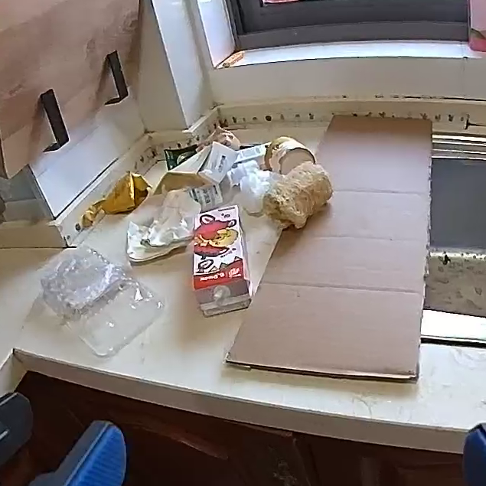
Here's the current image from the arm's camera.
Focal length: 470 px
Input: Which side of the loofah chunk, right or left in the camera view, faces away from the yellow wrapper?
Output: right
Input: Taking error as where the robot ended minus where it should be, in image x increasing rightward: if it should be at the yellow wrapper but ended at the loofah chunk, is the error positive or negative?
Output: positive
